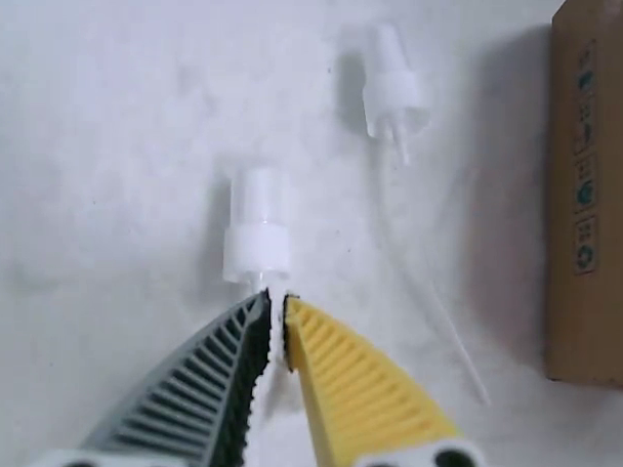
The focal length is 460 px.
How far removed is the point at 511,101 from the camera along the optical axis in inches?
7.64

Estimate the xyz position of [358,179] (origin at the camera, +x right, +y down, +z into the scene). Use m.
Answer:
(0.018, -0.021, 0.179)

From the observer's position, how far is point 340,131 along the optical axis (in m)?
0.18

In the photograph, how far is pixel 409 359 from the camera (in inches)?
6.38

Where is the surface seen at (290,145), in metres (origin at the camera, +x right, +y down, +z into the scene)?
(-0.008, -0.034, 0.180)

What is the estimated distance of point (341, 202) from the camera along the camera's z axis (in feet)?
0.58

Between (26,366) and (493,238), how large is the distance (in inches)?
6.68

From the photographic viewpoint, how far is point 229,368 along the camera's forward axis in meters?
0.10

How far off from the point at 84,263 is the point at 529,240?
0.16 meters

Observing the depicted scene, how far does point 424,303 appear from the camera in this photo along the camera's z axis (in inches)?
6.61

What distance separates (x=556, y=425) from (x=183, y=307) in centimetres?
13.5

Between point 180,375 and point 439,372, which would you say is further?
point 439,372

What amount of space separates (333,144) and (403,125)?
29mm

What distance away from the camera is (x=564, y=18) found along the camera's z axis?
0.19 meters

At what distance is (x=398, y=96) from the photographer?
17.0cm

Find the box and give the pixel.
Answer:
(590, 185)

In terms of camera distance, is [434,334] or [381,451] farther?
[434,334]
